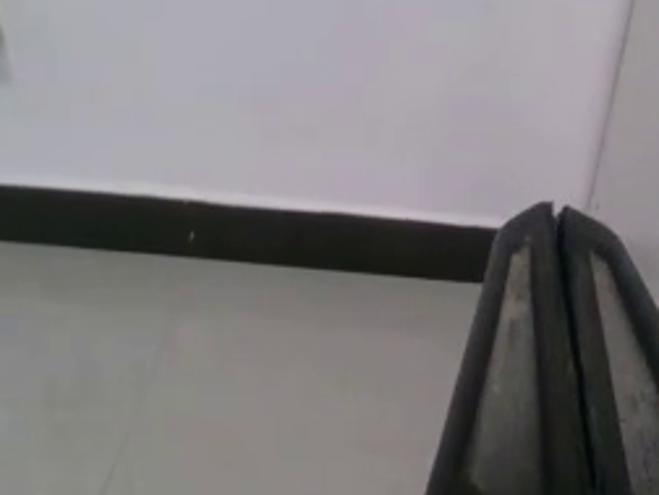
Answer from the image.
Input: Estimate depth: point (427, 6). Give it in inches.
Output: About 29.9 in.
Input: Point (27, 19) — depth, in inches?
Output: About 32.4 in.
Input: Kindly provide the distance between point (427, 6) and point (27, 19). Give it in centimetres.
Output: About 35.9 cm.
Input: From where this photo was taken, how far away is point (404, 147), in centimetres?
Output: About 84.9 cm.
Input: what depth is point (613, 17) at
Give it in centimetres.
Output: About 73.4 cm.
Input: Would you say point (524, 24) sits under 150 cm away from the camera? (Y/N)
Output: Y.
